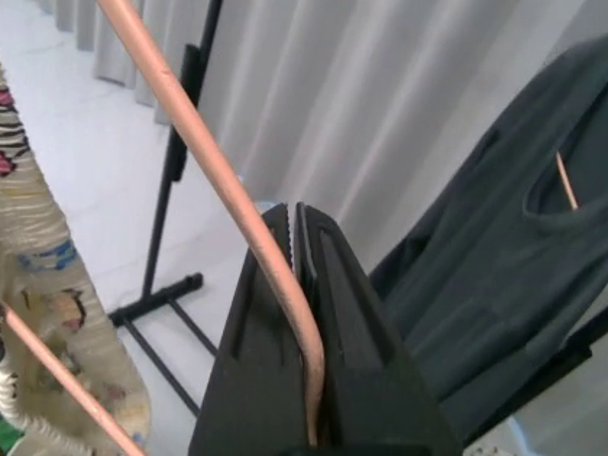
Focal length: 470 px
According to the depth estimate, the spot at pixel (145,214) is 1.5 m from the camera.
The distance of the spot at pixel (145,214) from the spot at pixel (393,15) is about 0.9 m.
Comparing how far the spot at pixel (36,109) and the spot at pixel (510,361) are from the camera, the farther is the spot at pixel (36,109).
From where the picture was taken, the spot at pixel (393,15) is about 1.2 m away.
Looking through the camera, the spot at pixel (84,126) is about 1.7 m away.
